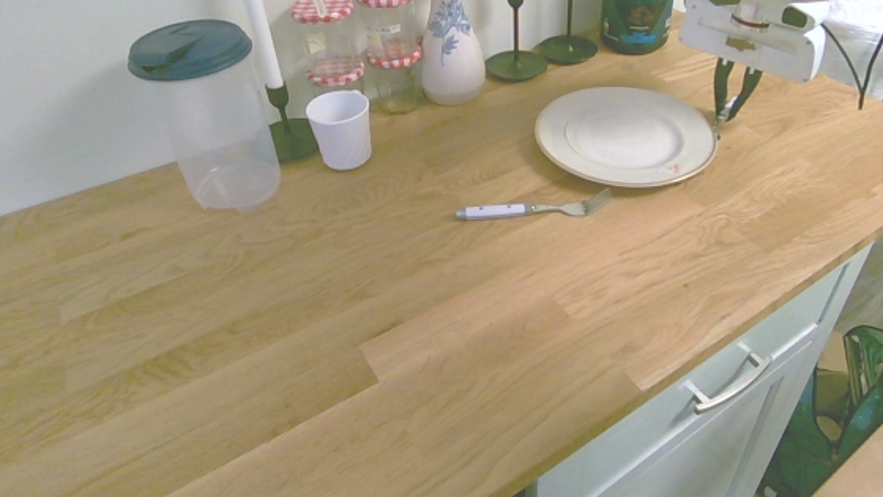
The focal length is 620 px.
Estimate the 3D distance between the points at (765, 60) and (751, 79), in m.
0.04
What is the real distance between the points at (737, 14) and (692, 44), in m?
0.10
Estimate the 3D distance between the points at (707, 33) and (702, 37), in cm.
0.9
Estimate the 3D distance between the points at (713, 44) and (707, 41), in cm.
1.0
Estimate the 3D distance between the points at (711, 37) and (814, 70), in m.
0.14
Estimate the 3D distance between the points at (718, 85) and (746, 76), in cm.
4.7
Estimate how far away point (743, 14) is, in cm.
81.3
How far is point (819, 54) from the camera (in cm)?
80.7
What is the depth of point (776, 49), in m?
0.83
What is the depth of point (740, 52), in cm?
86.8
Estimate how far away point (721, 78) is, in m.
0.91
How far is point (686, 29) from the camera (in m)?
0.90
